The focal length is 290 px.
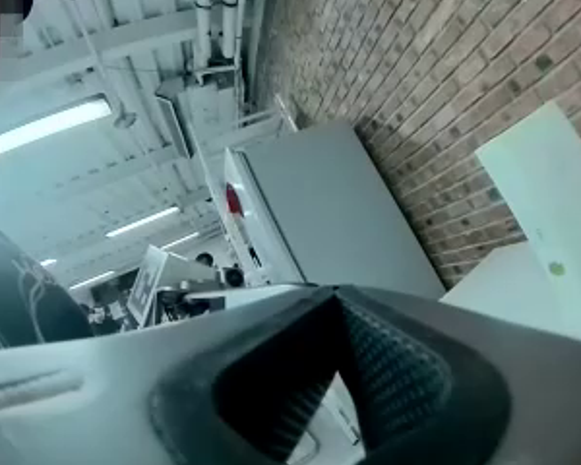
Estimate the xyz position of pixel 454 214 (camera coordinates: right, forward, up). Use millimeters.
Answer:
(598, 991, 43)

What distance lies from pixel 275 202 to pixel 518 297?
80.5cm

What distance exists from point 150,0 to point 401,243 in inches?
83.99

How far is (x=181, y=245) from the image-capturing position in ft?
13.42

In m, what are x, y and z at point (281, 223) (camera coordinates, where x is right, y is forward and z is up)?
(-0.032, 1.074, 0.030)

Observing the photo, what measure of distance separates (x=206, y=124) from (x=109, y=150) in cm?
124.9

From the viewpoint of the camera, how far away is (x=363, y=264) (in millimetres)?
1109

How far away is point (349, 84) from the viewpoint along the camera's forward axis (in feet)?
3.85

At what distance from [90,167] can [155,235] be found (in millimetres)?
1386

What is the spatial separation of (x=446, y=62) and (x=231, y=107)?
2.27 meters

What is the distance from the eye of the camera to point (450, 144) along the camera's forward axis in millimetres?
845

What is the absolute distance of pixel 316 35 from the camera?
1.21m

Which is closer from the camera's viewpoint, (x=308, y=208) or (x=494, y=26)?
(x=494, y=26)

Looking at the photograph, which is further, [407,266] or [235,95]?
[235,95]

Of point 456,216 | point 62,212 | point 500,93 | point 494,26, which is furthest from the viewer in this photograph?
point 62,212

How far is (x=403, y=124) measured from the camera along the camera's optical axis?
1.00m

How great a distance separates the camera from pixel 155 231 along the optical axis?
4.24 metres

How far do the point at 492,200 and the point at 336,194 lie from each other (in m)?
0.57

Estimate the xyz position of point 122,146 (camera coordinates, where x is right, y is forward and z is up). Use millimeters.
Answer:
(-1909, 3046, 862)

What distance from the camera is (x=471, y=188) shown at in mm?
860

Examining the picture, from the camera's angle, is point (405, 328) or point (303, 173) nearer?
point (405, 328)

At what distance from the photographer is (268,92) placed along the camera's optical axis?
83.84 inches

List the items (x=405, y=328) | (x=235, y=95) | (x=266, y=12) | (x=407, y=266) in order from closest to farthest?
(x=405, y=328) → (x=407, y=266) → (x=266, y=12) → (x=235, y=95)
